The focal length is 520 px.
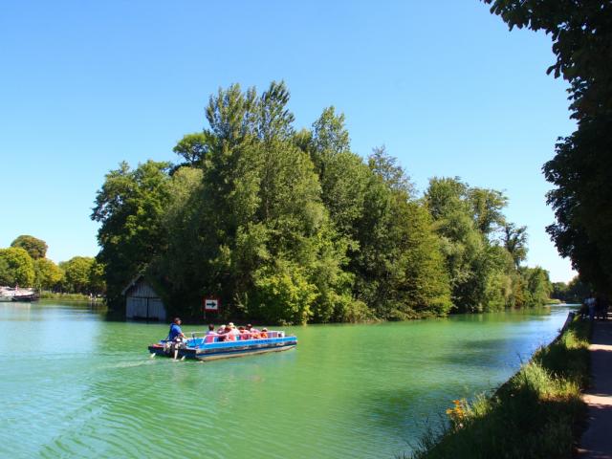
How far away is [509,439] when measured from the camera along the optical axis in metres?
6.46

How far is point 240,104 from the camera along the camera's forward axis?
44.2 meters

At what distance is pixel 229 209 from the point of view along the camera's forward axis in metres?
43.1

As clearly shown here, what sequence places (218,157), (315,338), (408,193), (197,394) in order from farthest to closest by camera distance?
(408,193), (218,157), (315,338), (197,394)

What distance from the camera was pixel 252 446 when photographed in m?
10.7

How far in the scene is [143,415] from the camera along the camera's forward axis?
13.2 metres

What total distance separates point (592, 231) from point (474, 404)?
532 cm

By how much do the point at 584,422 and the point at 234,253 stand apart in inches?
1374

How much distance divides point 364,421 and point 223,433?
3412mm

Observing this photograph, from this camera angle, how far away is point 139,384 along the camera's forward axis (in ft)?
55.8

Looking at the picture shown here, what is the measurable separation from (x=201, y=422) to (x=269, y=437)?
211 cm

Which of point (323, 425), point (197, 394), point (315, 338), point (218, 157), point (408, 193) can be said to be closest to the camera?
point (323, 425)

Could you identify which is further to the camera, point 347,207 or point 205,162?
point 347,207

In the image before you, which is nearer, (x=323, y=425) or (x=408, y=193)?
(x=323, y=425)

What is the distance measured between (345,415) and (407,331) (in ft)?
96.3

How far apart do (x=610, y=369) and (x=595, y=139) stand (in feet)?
24.6

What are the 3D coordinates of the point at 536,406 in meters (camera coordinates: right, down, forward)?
(3.52, 2.71, 8.01)

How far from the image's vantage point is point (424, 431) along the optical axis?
1145cm

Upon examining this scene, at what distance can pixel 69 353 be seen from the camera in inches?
927

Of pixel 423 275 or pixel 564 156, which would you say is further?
pixel 423 275

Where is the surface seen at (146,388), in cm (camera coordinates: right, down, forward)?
(-499, 499, 1644)

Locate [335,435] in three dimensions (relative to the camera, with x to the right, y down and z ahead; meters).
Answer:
(0.63, 4.49, 11.42)

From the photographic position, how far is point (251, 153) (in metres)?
43.0
